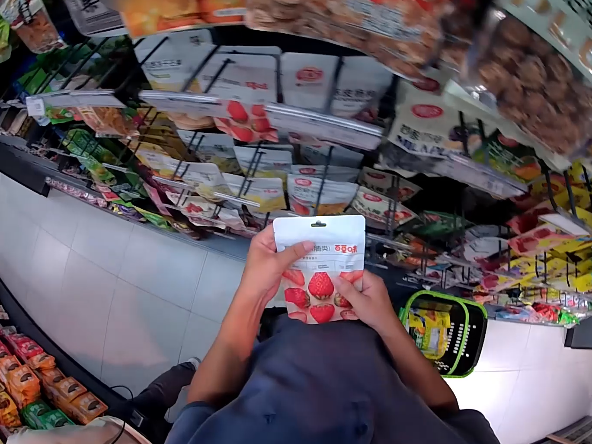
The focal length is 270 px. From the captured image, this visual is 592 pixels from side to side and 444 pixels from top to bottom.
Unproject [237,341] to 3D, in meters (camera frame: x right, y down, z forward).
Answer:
(-0.091, 0.187, 0.378)

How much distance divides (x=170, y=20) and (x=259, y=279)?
1.120 ft

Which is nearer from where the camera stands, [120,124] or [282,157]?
[120,124]

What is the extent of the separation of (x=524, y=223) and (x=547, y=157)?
1.365ft

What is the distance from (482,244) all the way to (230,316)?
0.625m

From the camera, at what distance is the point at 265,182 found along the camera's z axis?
59.2cm

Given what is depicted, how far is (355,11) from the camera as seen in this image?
0.135 m

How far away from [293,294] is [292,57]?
0.367m

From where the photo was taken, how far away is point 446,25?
133 mm

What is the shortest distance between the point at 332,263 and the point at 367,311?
0.315ft

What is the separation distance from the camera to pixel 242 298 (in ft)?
1.226

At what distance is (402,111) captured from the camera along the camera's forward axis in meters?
0.333

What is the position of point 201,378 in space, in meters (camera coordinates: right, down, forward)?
(-0.152, 0.248, 0.350)

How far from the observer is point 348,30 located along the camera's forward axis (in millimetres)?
159

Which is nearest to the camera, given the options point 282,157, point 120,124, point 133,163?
point 120,124

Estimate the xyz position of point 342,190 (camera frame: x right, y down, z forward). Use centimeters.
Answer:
(10.7, -7.2, 60.1)

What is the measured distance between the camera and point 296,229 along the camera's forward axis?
0.390 m

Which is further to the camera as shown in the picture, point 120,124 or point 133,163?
point 133,163

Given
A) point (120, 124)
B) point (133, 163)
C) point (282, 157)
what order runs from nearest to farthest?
point (120, 124) → point (282, 157) → point (133, 163)

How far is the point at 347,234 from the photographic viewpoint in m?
0.381

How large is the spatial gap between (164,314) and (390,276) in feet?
4.181

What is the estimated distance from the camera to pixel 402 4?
0.116 metres
